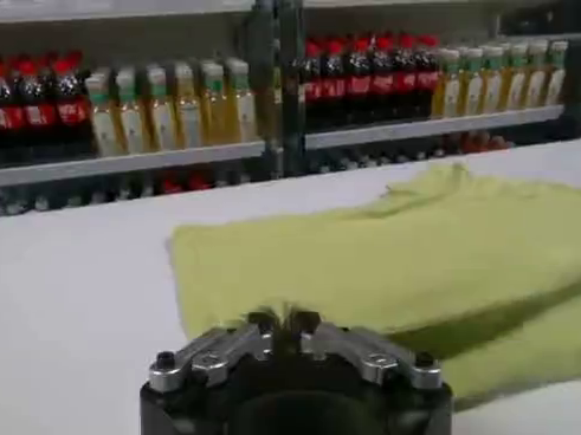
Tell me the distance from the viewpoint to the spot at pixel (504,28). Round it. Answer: 60 inches.
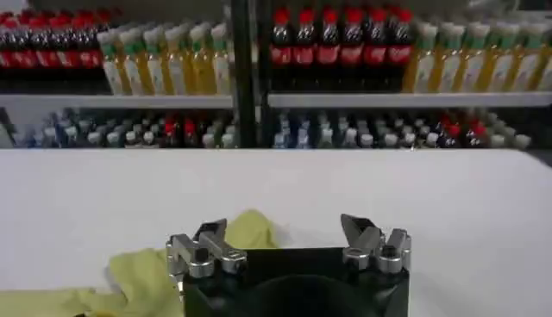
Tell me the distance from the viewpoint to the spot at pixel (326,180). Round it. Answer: 15 inches.
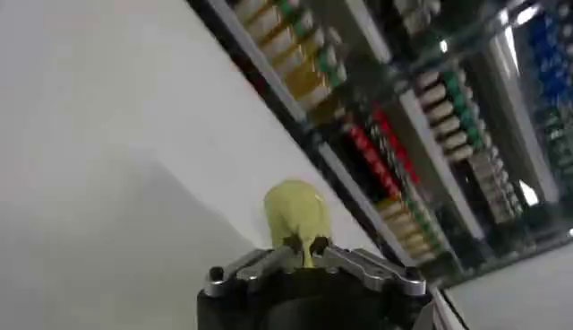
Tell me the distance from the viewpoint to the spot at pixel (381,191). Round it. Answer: 51 inches.
